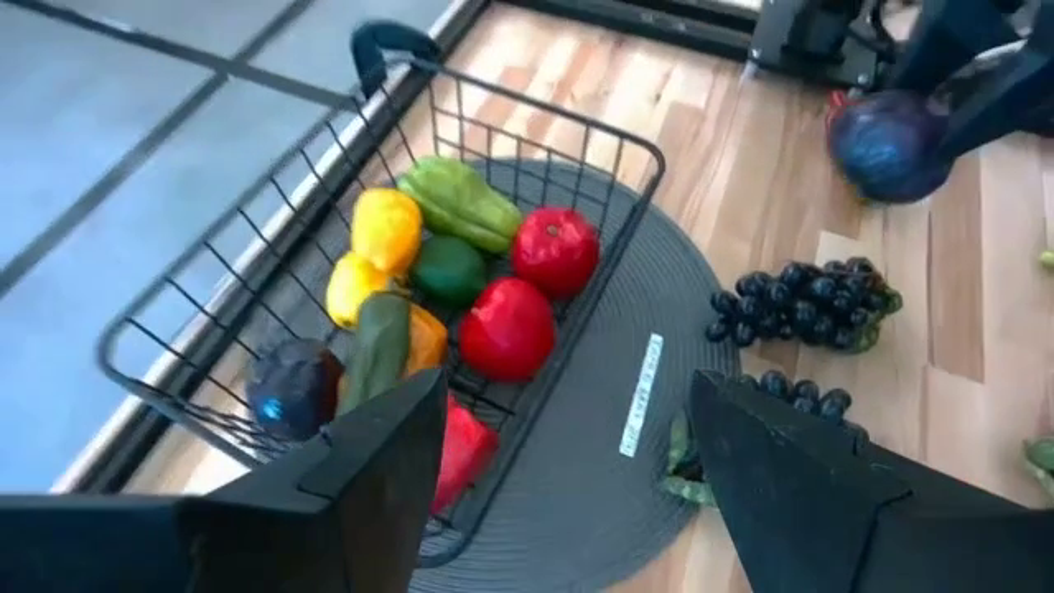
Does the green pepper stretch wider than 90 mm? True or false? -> False.
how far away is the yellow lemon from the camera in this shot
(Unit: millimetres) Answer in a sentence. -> That's 363 mm.
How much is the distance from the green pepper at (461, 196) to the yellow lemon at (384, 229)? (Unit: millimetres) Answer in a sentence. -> My estimate is 69 mm.
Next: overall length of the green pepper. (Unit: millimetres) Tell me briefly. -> About 96 mm, I think.
